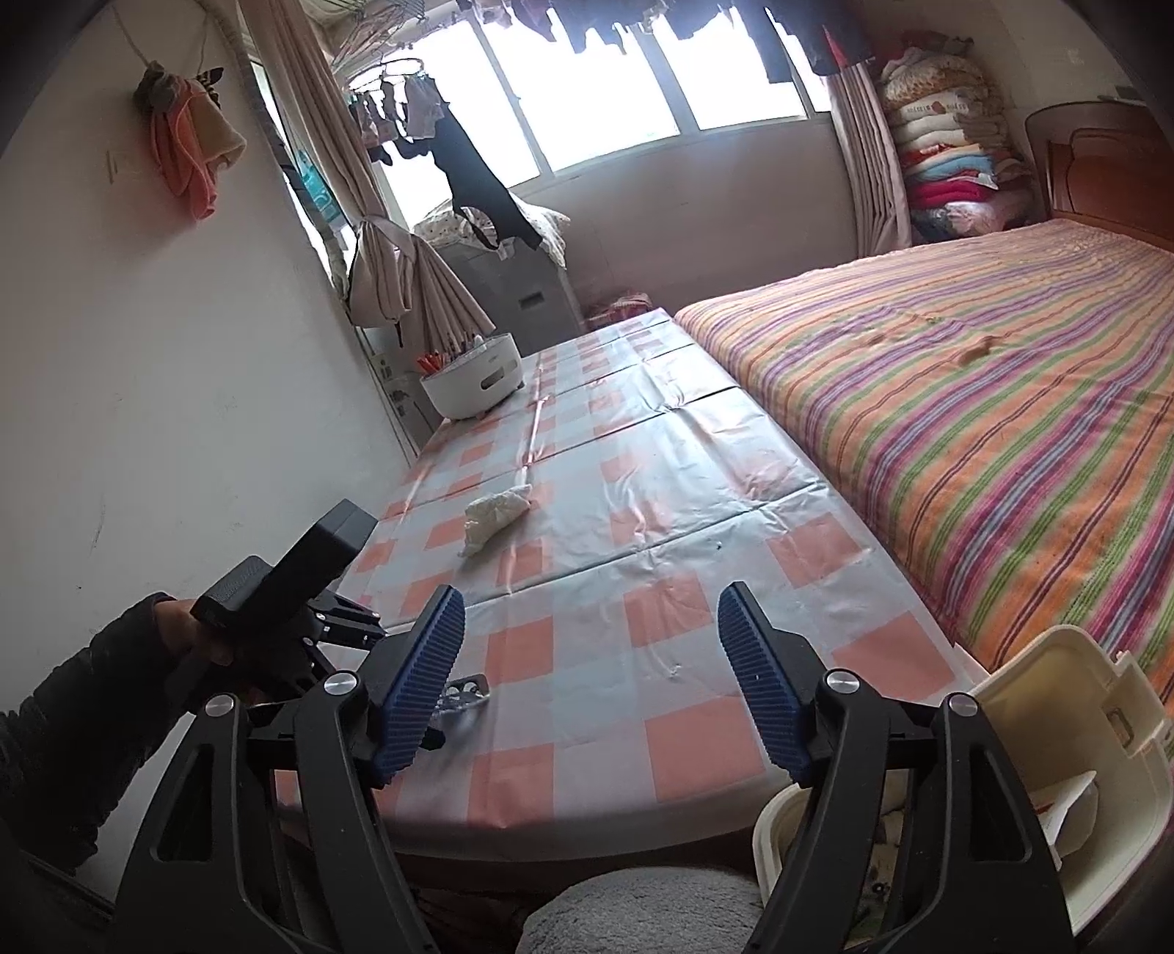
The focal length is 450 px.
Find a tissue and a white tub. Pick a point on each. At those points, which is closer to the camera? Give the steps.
Tissue: at (499, 514), depth ≈ 45.6 cm
White tub: at (472, 383), depth ≈ 83.9 cm
Compare the depths: 45.6 < 83.9
Closer to the camera: tissue
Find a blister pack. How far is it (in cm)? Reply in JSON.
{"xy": [464, 691], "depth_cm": 28.6}
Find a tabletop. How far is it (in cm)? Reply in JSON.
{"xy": [659, 514], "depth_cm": 39.3}
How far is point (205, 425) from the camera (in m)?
0.503
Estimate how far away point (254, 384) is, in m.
0.640
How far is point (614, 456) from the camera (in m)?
0.520
